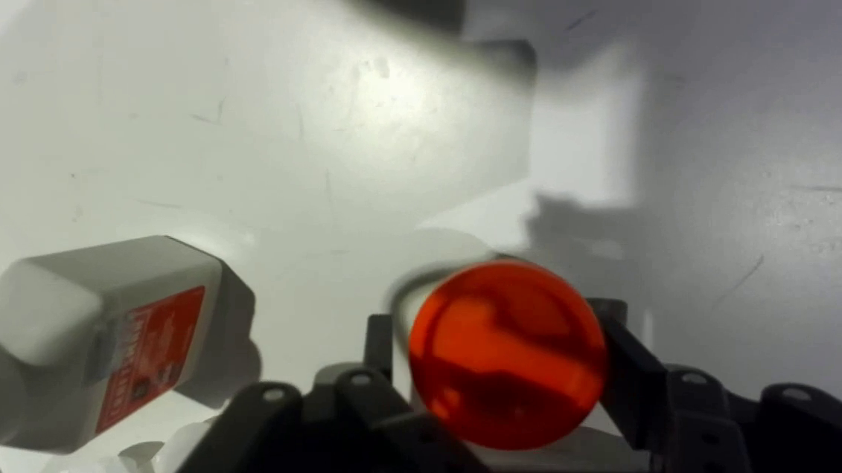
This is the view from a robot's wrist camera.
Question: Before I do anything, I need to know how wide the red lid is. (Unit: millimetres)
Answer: 51mm

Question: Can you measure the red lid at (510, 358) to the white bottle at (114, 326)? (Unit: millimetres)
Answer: 113mm

